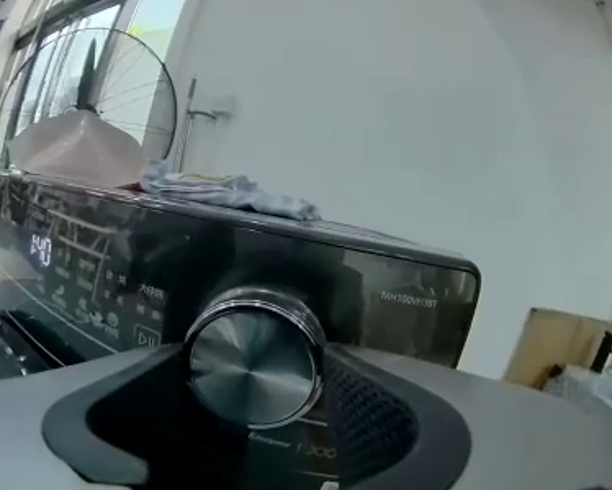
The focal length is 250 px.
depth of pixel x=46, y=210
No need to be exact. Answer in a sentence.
Judging by eye, pixel x=46, y=210 is 12 cm from the camera.

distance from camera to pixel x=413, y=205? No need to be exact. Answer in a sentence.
From where the picture was taken, pixel x=413, y=205 is about 81 cm away.

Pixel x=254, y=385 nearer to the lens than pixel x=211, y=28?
yes

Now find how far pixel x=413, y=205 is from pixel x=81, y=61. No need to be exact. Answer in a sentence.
In the real scene, pixel x=81, y=61 and pixel x=413, y=205 are separated by 256 cm, point to point.

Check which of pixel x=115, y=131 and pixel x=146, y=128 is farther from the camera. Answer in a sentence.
Of pixel x=115, y=131 and pixel x=146, y=128, the one farther from the camera is pixel x=146, y=128.

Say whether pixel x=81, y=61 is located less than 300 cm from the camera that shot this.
yes

